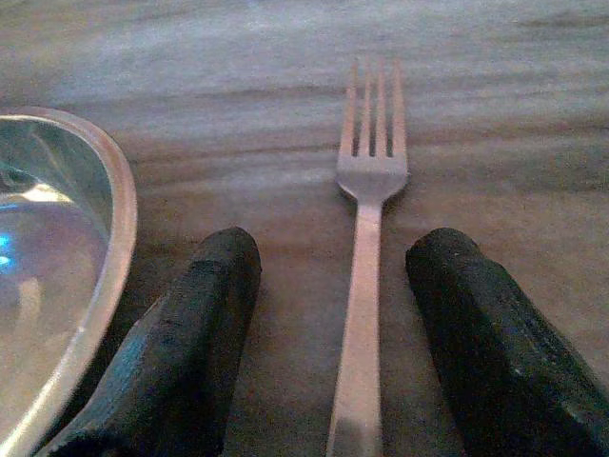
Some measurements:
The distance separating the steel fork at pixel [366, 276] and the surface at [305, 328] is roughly 0.020 meters.
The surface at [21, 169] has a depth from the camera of 0.125 meters.
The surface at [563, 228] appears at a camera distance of 0.101 meters.
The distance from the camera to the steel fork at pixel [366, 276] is 0.095 meters.
